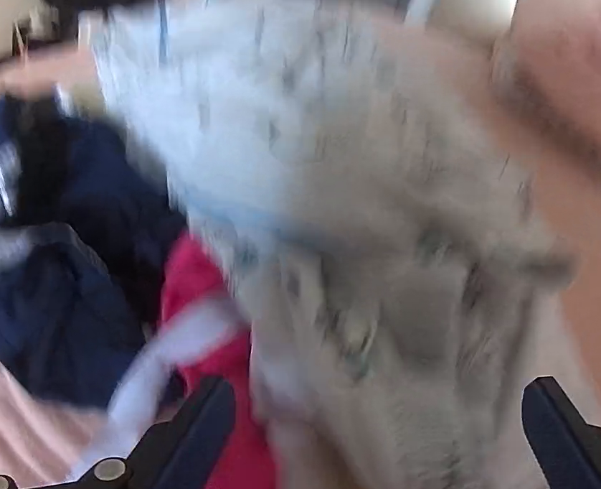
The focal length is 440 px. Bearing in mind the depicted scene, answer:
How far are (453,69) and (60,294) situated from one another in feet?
2.71

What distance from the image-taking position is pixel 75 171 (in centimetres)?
21.9

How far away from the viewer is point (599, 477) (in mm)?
57

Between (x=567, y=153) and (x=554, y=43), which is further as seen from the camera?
(x=567, y=153)

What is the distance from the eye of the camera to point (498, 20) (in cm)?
159.4

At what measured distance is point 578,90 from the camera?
1.706 ft

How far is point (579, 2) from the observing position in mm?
492

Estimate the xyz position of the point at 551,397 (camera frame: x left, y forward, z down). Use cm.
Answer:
(-5.6, 8.5, 3.5)

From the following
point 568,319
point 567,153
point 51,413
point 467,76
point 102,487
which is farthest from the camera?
point 467,76

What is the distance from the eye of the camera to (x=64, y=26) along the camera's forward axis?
130.5cm

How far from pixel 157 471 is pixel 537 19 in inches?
26.25

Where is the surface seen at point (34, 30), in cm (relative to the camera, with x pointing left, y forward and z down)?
(98.6, 124.5, -74.7)

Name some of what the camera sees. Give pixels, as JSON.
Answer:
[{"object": "grey garment", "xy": [370, 215]}]

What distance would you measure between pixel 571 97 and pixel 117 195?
0.60 meters

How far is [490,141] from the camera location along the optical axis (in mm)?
547

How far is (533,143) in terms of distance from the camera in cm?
59.8

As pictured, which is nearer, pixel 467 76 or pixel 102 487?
pixel 102 487

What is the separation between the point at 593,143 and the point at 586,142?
1.4cm
